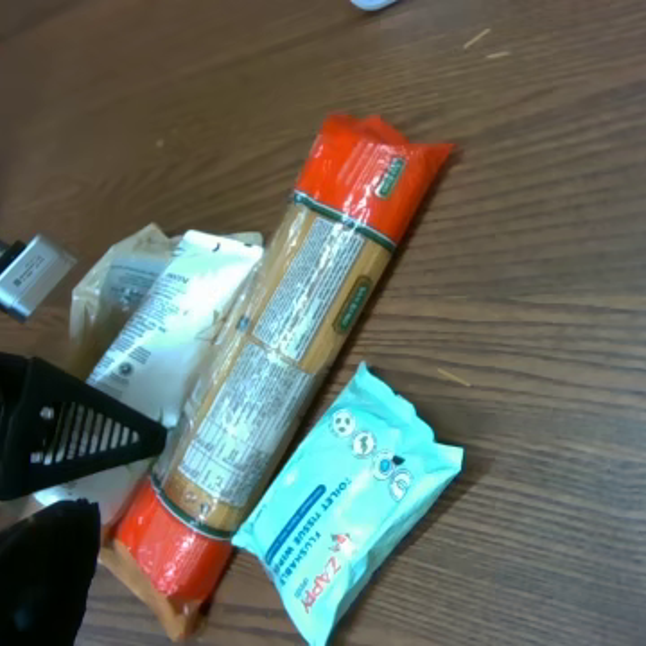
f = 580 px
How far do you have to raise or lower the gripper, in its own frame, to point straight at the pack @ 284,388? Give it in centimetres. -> Down 9 centimetres
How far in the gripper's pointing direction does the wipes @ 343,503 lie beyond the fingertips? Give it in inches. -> About 6 inches
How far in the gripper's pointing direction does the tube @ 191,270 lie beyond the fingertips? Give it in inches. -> About 11 inches
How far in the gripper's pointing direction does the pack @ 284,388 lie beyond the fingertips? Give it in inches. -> About 8 inches
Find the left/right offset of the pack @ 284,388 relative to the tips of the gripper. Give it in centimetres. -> Left 5 centimetres
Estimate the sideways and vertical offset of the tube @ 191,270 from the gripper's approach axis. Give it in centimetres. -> Left 12 centimetres / down 6 centimetres
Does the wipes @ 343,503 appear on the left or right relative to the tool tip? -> Left
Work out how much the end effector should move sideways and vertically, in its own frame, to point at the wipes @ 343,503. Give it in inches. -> Left 1 inch / down 5 inches
